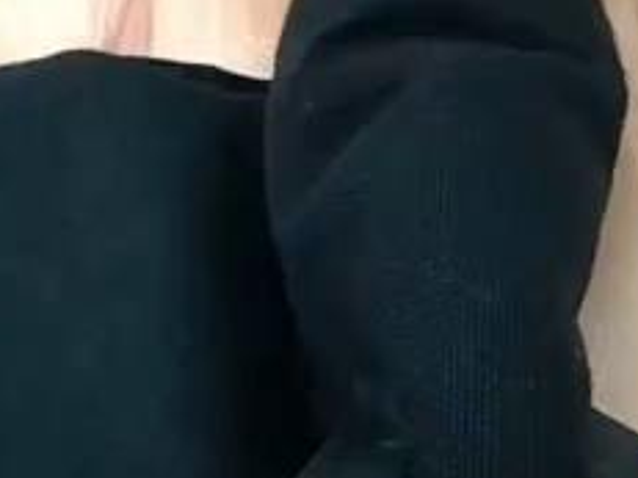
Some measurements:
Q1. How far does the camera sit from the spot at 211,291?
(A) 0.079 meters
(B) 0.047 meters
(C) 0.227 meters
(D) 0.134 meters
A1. (D) 0.134 meters

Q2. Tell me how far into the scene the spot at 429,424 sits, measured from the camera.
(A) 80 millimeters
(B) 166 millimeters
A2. (A) 80 millimeters

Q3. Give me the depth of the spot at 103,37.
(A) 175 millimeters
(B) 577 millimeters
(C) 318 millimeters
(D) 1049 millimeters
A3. (A) 175 millimeters

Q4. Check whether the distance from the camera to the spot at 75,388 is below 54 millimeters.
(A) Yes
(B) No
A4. (B) No

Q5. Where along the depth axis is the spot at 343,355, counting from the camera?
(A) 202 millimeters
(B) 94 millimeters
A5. (B) 94 millimeters

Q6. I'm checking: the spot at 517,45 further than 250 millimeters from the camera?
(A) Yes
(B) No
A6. (B) No

